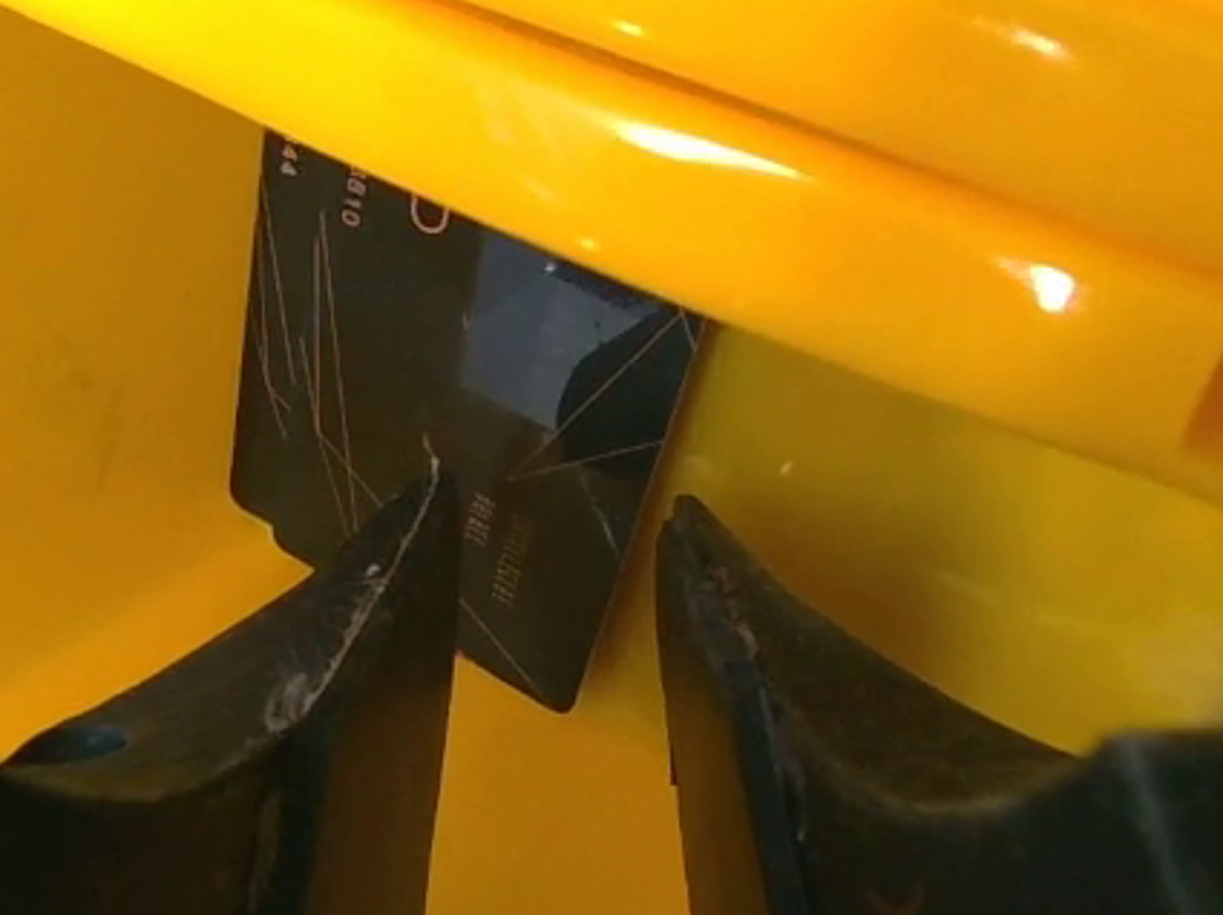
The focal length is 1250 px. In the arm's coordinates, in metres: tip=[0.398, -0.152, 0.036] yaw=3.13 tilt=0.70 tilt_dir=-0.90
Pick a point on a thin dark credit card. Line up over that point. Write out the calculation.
Thin dark credit card: pixel (444, 346)
Spot straight below the gripper: (596, 481)
Gap right in the picture ≈ -0.022 m
Gap up in the picture ≈ 0.015 m
Picture right, in the arm's axes = (cos(yaw), sin(yaw)) = (cos(3.13), sin(3.13)) = (-1.000, 0.012)
Picture up, in the arm's axes = (-sin(yaw), cos(yaw)) = (-0.012, -1.000)
Move = gap right · picture right + gap up · picture up = -0.022 · (-1.000, 0.012) + 0.015 · (-0.012, -1.000) = (0.022, -0.015) m
New position = tip + move = (0.398, -0.152) + (0.022, -0.015) = (0.420, -0.167) m
Length of the move = √(0.022² + (-0.015)²) = 0.027 m
Lined up before moving (within 0.02 m)? 0.027 ≥ 0.02, so no
